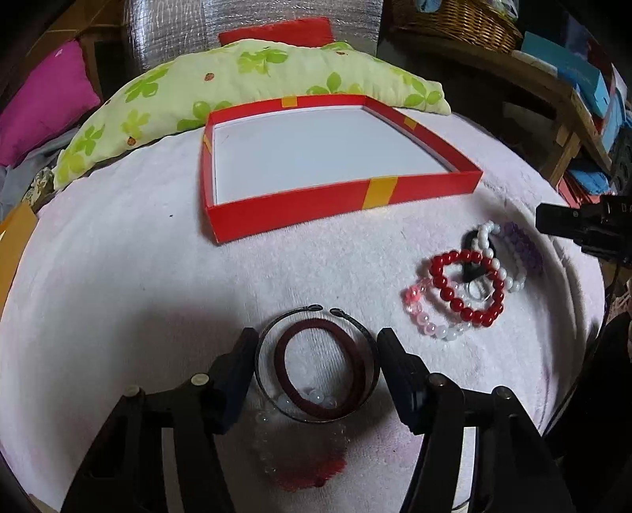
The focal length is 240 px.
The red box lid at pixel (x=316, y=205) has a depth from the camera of 17 centimeters.
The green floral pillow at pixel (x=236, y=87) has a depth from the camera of 30 centimeters.
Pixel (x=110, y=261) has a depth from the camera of 15 centimeters.
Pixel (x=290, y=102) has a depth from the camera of 32 centimeters.
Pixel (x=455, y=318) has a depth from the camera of 13 centimeters.
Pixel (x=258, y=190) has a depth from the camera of 19 centimeters.
